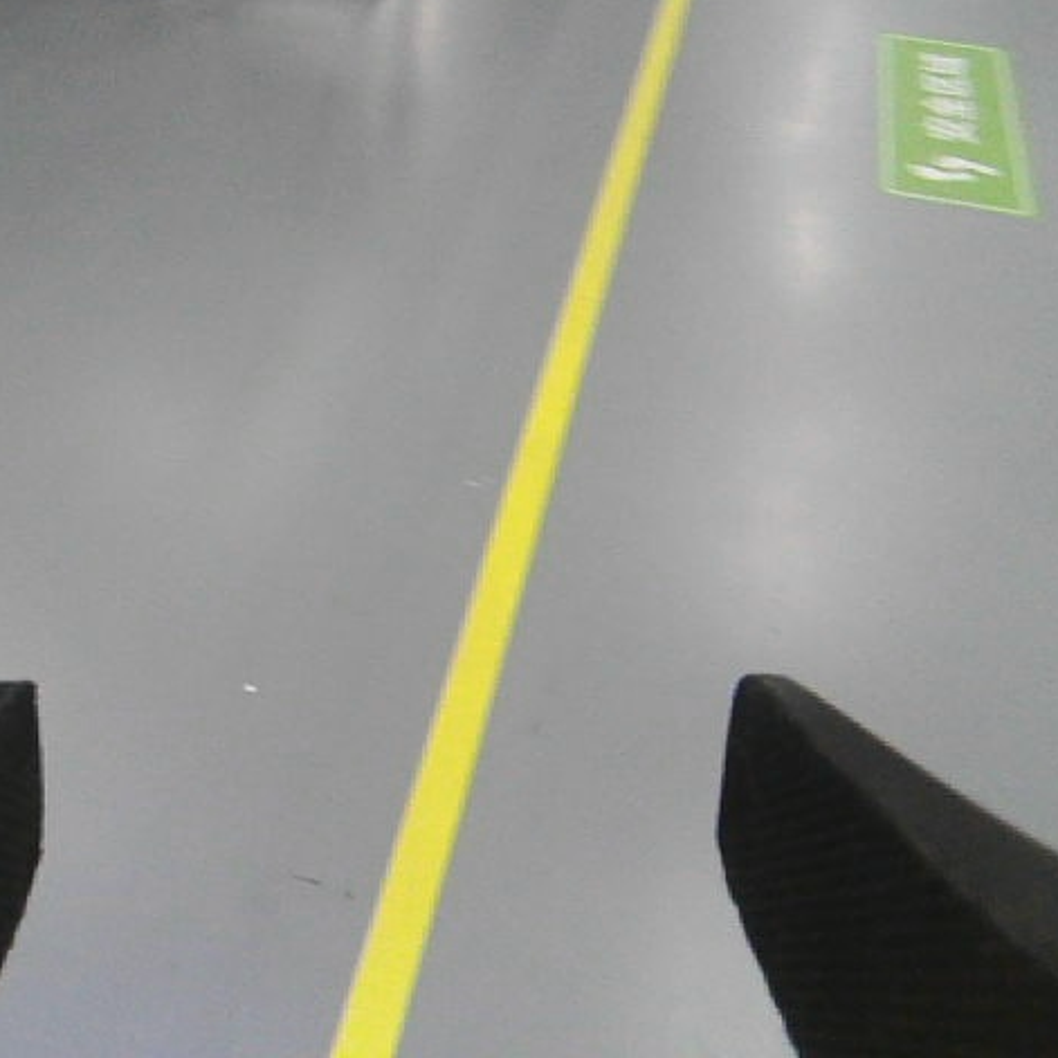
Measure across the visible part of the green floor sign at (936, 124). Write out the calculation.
Actual span ≈ 30.1 cm
Edge pixels: (881, 124), (1020, 124)
Span in the image = 1020 - 881 = 139 px
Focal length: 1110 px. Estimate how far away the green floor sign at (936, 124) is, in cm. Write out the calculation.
Depth = focal length * actual span / span in the image = 1110 * 30.1 / 139 = 240.4 cm
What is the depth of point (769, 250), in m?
1.991
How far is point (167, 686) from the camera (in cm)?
129.2
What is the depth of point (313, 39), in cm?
257.6
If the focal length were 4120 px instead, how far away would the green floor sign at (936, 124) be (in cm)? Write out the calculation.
Depth = focal length * actual span / span in the image = 4120 * 30.1 / 139 = 892.2 cm
